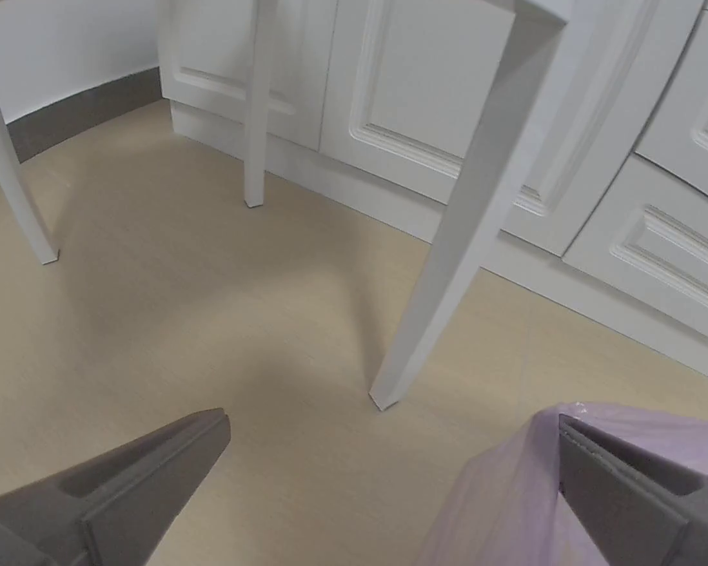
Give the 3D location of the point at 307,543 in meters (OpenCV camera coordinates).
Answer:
(-0.042, 0.224, 0.246)

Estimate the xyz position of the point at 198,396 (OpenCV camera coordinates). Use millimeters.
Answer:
(-158, 117, 319)

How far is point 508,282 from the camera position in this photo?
0.504m

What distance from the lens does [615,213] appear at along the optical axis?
348mm

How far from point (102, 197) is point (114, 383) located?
357 millimetres

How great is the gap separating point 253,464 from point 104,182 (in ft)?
1.808

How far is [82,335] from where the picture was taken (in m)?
0.330

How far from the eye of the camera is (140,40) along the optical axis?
0.618 m

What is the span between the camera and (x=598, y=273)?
16.16 inches

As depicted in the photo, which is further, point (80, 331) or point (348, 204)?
point (348, 204)

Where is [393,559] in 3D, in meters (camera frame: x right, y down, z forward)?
(0.030, 0.243, 0.245)

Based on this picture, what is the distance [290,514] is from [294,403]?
0.350 ft

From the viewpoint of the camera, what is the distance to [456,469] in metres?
0.307

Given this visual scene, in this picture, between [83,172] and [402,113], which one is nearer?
[402,113]

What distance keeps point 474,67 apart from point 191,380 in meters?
0.468

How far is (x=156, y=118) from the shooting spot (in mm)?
698

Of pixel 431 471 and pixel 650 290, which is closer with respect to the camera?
pixel 431 471

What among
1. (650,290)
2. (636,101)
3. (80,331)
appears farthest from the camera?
(650,290)

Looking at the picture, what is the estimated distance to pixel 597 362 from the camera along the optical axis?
0.417 meters

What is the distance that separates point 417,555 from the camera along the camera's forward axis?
0.814 feet

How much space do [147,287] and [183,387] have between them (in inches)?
5.92

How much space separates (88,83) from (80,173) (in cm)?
25.8

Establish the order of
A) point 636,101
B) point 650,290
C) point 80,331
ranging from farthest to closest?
point 650,290 > point 80,331 > point 636,101
